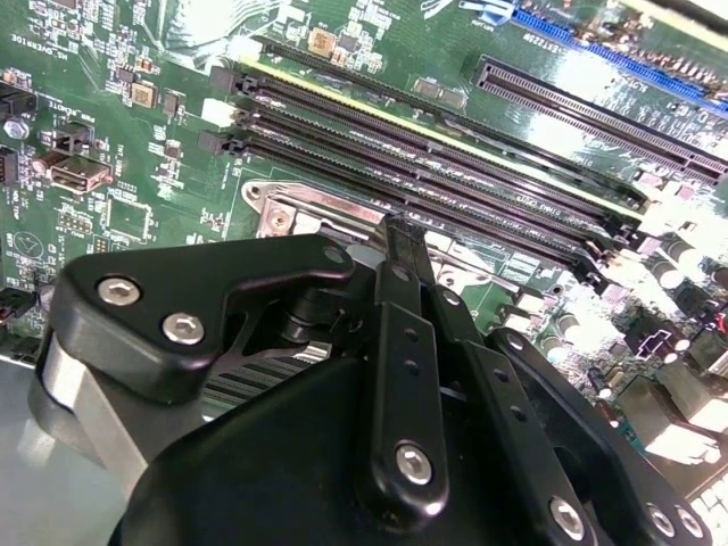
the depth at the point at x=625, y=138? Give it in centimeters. 15 cm
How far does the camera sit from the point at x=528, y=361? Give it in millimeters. 117 mm
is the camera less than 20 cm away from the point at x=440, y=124 Yes
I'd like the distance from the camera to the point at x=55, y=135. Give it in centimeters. 15 cm
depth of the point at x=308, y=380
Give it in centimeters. 8 cm
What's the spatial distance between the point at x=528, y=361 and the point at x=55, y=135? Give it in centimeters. 17 cm
